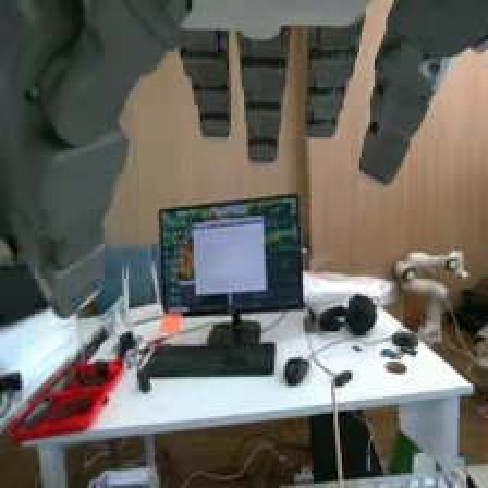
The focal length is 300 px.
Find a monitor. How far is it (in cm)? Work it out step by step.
Location: (234, 258)
Edge pixels: (163, 259), (300, 254)
Size in the image = sqrt((300 - 163)^2 + (259 - 254)^2) = 137 px
Physical size ≈ 54.0 cm
Depth = focal length * physical size / size in the image = 300 * 54.0 / 137 = 118.2 cm
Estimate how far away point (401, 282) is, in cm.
261.8
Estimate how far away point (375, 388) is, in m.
0.822
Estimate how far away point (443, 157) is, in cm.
278.8
